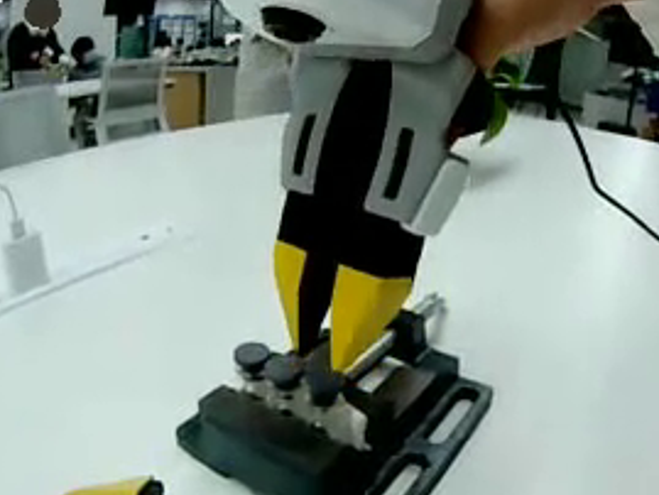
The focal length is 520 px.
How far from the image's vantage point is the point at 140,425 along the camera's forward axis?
287 mm

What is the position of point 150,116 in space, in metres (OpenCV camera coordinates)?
(-1.263, -0.895, 3.367)

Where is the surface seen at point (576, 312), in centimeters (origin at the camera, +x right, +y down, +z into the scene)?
(22.0, 5.8, 42.2)

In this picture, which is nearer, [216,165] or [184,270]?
[184,270]

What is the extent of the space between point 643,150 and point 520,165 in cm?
67.6

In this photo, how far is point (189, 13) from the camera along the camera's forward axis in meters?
6.170

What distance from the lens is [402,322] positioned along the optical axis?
0.322m

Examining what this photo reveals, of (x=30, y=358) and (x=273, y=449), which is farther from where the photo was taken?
(x=30, y=358)

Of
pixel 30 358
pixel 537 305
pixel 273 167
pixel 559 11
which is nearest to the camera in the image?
pixel 559 11

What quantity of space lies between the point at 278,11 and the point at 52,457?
0.263 meters

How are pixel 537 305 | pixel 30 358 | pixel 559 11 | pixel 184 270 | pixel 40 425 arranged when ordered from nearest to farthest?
pixel 559 11, pixel 40 425, pixel 30 358, pixel 537 305, pixel 184 270

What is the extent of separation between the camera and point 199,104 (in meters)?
5.158

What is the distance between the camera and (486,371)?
0.343 metres

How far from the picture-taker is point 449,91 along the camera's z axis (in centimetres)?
17.1

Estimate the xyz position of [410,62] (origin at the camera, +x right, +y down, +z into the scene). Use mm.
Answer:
(27, -67, 178)

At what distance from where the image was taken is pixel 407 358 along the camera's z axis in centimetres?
32.0

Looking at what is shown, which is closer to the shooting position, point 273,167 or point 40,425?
point 40,425

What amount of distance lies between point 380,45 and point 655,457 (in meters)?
0.276

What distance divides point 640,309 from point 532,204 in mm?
337

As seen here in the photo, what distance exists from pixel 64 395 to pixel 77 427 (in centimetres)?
3.8

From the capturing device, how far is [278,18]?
15.6 cm

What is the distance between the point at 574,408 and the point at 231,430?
0.218 m

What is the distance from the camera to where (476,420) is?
29.0 centimetres
